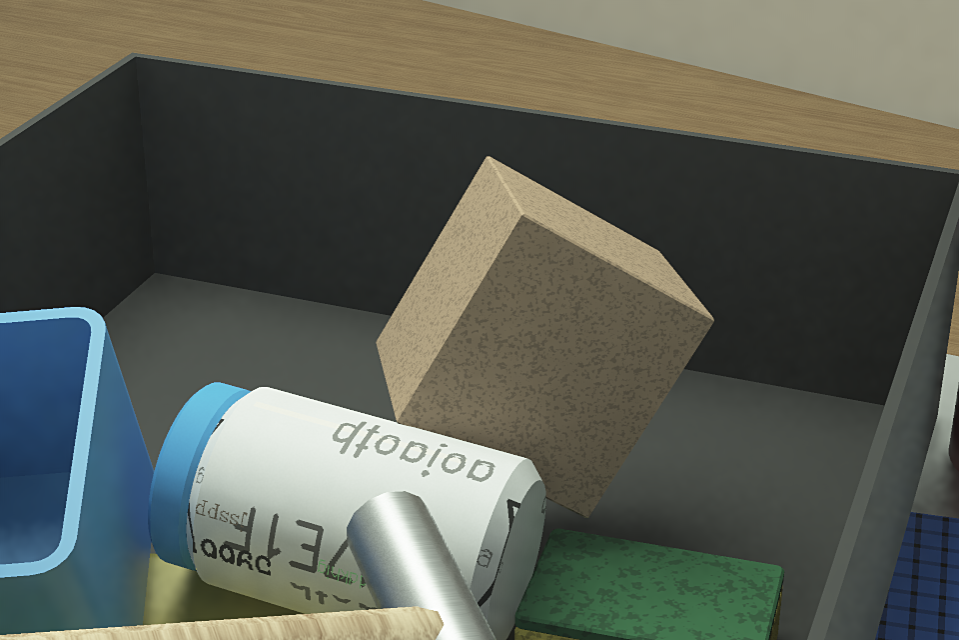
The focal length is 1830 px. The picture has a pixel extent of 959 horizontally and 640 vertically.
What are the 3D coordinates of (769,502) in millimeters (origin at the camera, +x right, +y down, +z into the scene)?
(120, 76, 760)

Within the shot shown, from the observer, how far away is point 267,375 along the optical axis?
850 millimetres

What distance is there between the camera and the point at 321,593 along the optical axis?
0.622m

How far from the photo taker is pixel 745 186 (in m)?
0.804

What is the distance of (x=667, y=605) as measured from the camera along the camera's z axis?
0.648m

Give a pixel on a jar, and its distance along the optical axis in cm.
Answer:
(301, 487), 61.9 cm

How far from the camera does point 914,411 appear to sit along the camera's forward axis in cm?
67.9

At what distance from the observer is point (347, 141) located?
2.837ft

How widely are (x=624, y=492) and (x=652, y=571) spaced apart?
0.103m

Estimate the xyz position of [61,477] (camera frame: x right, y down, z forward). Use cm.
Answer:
(-15.9, 6.0, 69.7)

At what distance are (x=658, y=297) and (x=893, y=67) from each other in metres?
2.651

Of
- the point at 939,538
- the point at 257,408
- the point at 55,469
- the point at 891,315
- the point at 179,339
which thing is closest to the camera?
the point at 257,408

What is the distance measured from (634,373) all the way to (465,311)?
66 mm

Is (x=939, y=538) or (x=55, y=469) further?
(x=939, y=538)

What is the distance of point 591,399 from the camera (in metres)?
0.654

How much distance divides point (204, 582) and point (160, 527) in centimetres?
4.7

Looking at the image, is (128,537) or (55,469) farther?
(55,469)

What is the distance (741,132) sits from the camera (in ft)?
10.279
